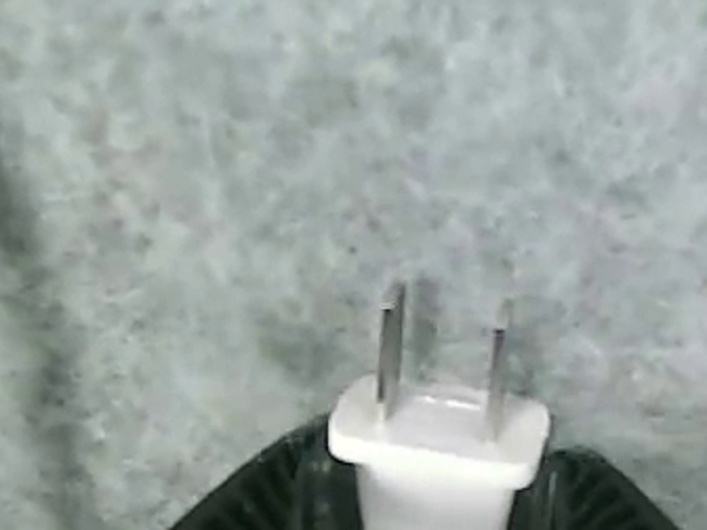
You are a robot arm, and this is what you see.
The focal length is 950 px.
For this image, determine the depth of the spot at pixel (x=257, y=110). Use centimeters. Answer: 10.4 centimeters
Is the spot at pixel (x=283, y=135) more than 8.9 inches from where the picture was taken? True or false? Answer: False
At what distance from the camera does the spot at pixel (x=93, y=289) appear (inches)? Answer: 4.6 inches
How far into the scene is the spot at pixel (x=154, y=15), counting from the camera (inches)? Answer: 4.0 inches
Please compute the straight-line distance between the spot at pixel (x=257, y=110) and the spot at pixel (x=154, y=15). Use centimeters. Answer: 1.4 centimeters
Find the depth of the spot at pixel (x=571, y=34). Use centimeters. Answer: 9.6 centimeters
